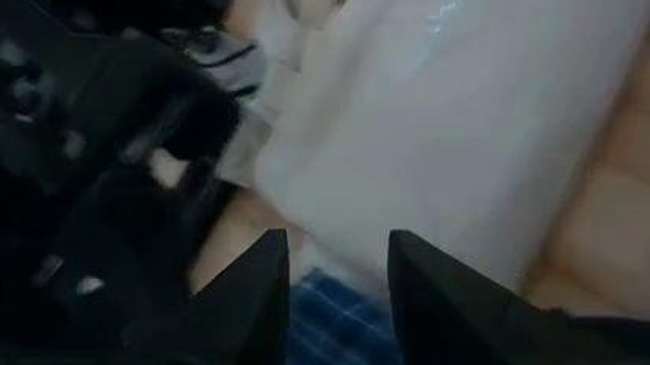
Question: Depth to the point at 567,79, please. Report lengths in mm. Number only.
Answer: 266

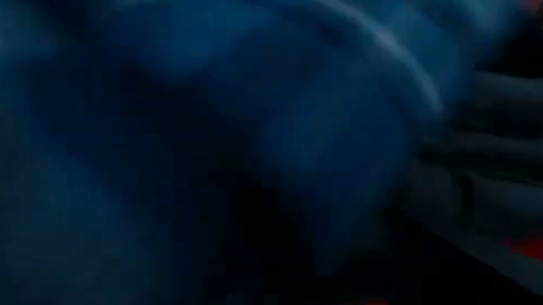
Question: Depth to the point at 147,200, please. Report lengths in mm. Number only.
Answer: 59

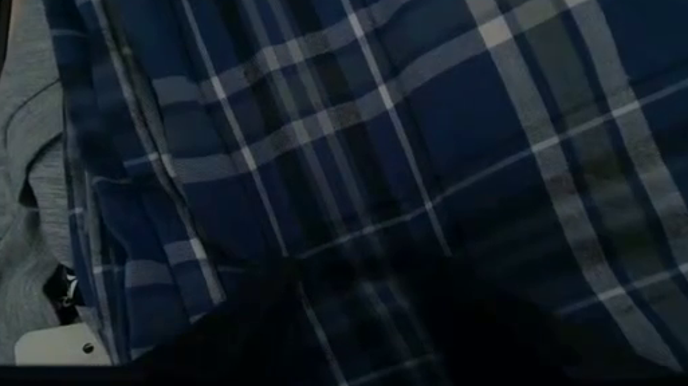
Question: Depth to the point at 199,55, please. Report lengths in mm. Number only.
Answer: 121

